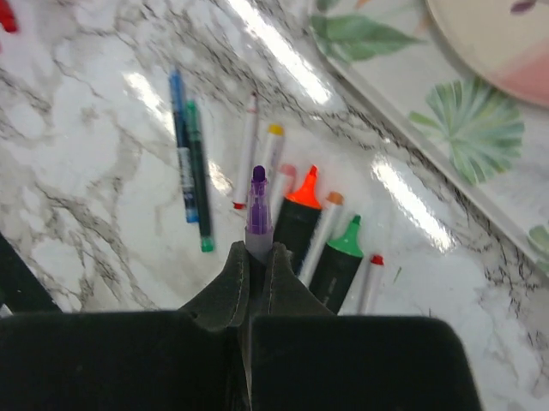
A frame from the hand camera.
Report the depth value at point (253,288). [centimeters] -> 9.5 cm
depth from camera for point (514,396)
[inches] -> 9.5 in
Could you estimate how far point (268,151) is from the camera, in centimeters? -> 23.9 cm
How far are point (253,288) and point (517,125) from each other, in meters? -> 0.214 m
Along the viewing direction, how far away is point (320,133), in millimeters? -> 242 mm
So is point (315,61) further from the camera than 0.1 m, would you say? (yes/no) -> Yes
